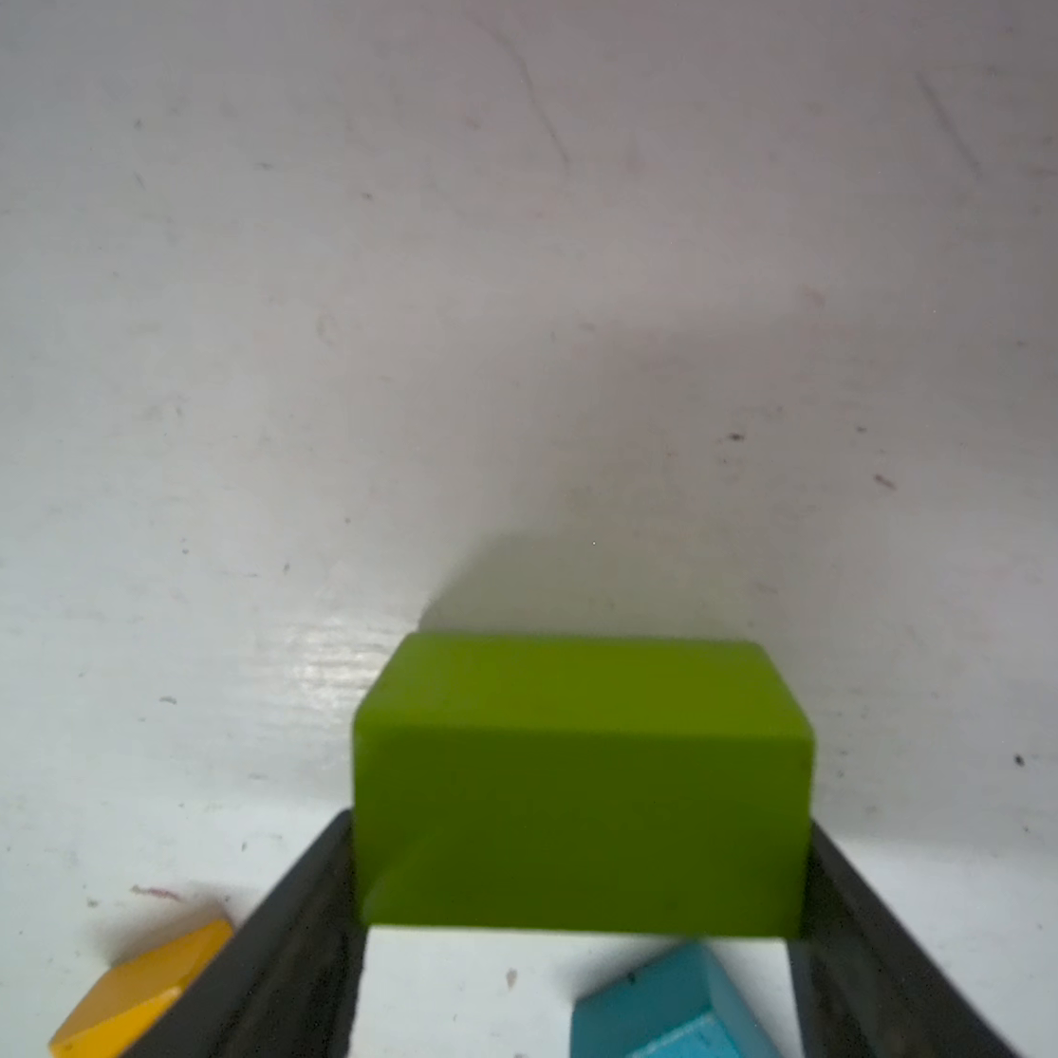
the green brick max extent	6.0 centimeters
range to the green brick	8.4 centimeters
